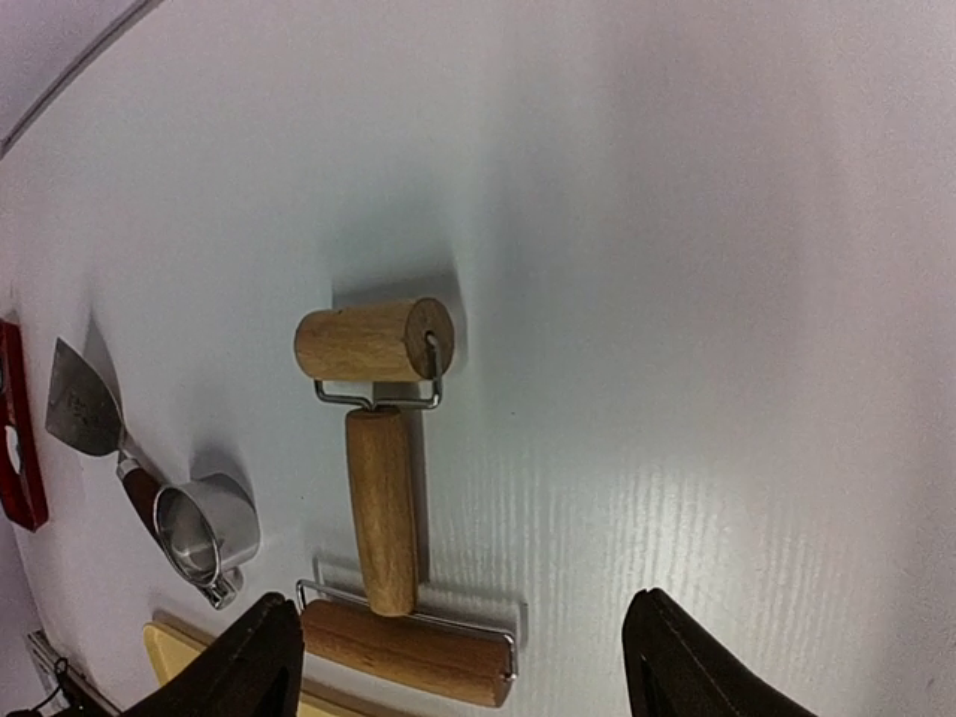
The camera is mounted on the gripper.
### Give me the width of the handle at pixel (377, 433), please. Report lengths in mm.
25 mm

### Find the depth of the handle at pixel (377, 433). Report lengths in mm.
200 mm

